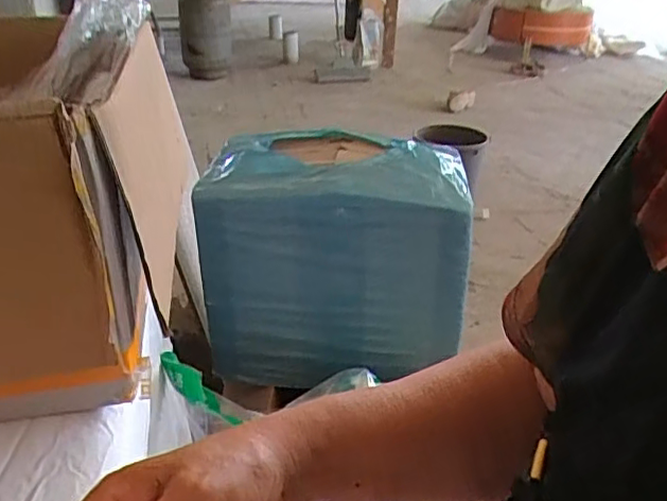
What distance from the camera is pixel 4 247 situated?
15.50 inches

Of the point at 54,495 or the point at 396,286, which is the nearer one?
the point at 54,495

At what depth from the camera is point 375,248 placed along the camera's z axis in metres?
0.943

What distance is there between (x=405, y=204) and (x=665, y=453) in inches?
28.61

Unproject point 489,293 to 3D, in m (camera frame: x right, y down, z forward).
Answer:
(0.465, 0.128, 1.868)

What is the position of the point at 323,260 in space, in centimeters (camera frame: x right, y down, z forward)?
(-1.5, 1.6, 96.3)

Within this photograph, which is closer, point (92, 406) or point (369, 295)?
point (92, 406)

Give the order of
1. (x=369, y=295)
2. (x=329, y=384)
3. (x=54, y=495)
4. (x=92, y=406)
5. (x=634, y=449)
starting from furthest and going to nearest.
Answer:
(x=369, y=295) → (x=329, y=384) → (x=92, y=406) → (x=54, y=495) → (x=634, y=449)

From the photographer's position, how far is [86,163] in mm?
368

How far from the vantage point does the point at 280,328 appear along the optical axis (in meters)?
1.017

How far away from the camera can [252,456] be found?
0.284 metres

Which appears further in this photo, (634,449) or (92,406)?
(92,406)

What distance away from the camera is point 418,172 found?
3.080 feet

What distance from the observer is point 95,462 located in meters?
0.415

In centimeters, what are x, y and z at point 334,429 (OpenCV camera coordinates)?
(0.1, 9.2, 32.1)

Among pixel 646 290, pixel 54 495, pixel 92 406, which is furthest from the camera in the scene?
pixel 92 406

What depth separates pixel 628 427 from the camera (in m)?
0.216

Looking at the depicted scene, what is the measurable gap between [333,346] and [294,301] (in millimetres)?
100

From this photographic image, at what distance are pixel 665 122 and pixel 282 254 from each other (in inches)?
29.33

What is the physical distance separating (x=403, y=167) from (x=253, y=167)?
0.237 m

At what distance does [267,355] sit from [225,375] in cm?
9.6

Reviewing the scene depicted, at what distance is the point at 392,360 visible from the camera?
40.07 inches

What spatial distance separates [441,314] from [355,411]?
2.216 ft
